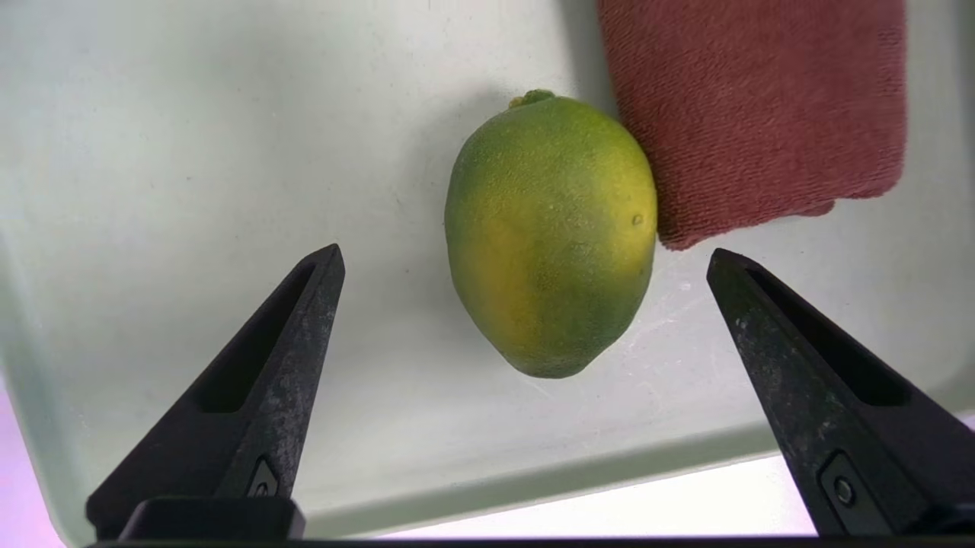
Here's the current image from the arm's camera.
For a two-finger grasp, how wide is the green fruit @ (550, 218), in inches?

approx. 2.3 inches

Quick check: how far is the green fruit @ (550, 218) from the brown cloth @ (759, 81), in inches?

approx. 2.7 inches

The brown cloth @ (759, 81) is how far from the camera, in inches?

approx. 5.1 inches

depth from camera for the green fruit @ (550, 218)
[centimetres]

approx. 12.5 centimetres

